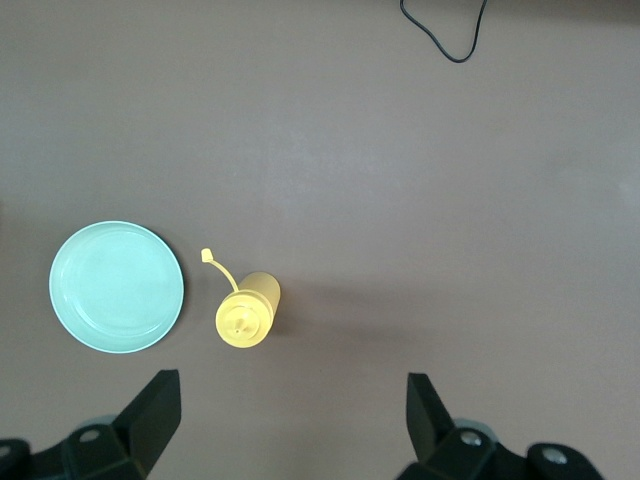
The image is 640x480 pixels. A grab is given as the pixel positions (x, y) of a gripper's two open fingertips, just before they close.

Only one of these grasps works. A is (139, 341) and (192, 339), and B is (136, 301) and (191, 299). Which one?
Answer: B

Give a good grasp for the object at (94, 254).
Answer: [[134, 296], [188, 310]]

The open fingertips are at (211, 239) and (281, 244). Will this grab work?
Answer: No

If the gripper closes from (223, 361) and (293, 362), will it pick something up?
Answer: No

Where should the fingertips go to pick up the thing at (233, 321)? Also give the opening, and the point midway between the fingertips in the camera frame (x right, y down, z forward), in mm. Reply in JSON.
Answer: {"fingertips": [[209, 315], [282, 306]], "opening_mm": 86, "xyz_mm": [-89, 80, 450]}

